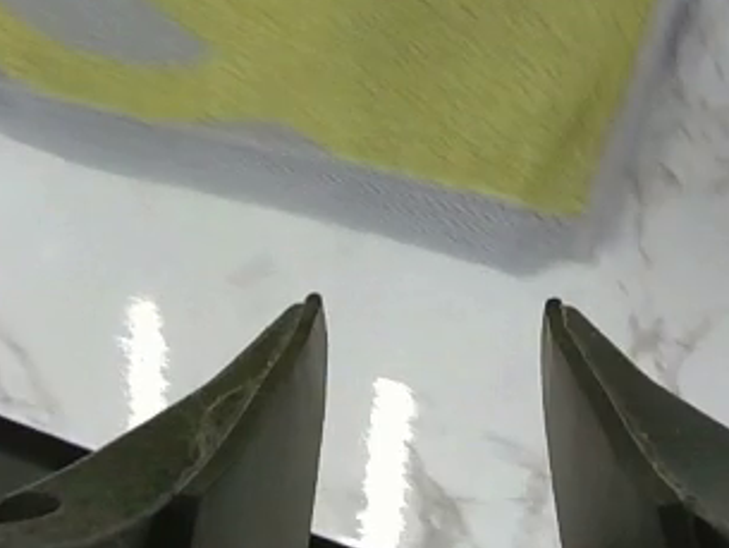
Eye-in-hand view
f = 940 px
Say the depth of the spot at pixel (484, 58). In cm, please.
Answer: about 19.0 cm
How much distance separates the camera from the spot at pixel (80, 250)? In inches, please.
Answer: about 10.3 in
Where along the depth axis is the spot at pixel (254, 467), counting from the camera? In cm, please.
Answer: about 9.6 cm
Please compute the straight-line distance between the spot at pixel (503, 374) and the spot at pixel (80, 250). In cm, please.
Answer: about 12.1 cm
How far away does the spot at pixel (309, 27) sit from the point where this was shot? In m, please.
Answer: about 0.203 m
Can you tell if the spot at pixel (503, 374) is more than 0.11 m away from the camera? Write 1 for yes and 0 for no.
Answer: 1
